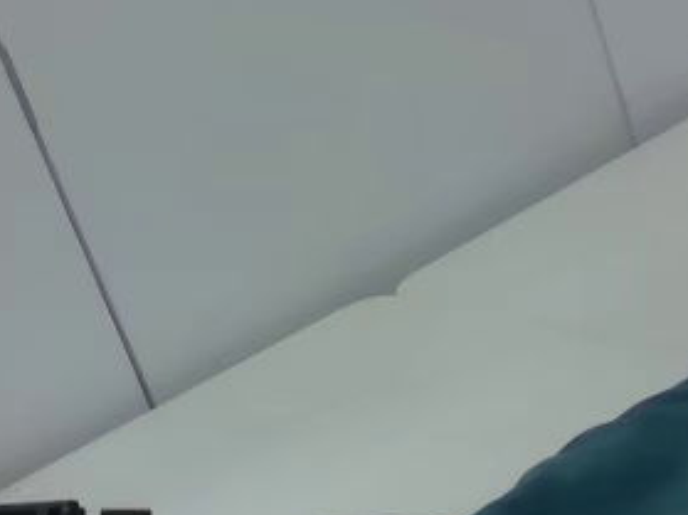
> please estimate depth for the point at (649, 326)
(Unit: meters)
0.727 meters
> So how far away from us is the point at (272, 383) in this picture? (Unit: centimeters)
83.8 centimeters
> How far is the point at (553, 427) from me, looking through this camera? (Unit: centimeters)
66.0 centimeters
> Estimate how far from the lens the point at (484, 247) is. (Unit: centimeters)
92.9 centimeters
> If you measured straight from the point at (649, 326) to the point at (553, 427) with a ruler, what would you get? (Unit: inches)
3.8 inches
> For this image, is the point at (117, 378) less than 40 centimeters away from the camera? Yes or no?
no
